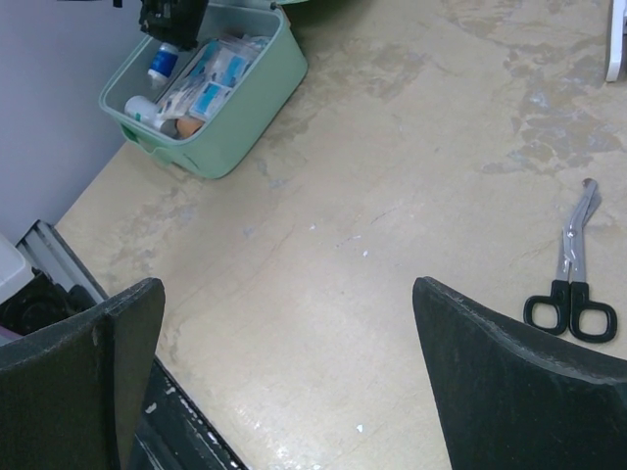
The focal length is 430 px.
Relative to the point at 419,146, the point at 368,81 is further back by 0.072 meters.
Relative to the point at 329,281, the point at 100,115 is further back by 0.247 meters.
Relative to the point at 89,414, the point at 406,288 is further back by 0.315 meters.
